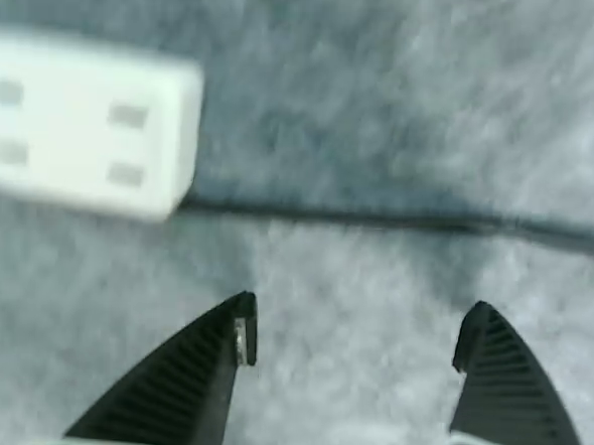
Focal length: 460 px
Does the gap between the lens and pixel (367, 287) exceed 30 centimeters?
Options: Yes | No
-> No
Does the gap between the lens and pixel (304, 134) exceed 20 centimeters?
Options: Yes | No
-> No
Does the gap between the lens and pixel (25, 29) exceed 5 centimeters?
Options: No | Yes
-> Yes
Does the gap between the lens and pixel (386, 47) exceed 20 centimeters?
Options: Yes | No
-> No
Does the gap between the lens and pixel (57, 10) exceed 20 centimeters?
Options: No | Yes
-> No
